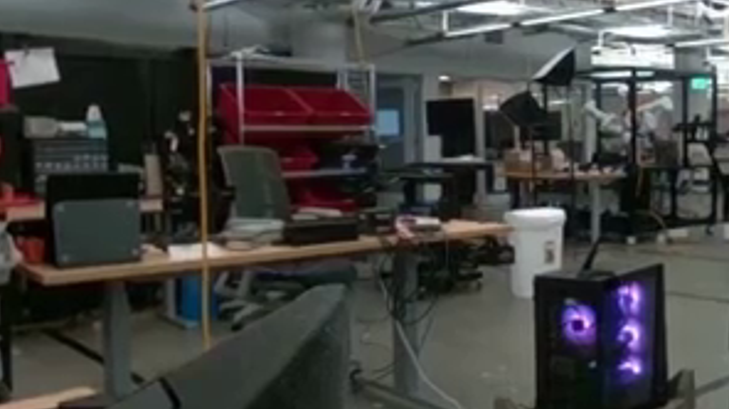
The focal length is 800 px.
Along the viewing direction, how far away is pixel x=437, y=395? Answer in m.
Estimated at 2.92 m.
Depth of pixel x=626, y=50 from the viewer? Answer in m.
Its depth is about 4.79 m.
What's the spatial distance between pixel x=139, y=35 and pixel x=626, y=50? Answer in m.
Looks like 2.94 m.
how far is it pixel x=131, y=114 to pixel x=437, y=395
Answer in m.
I get 2.52 m.
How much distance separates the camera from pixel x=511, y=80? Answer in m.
It's roughly 4.86 m from the lens.
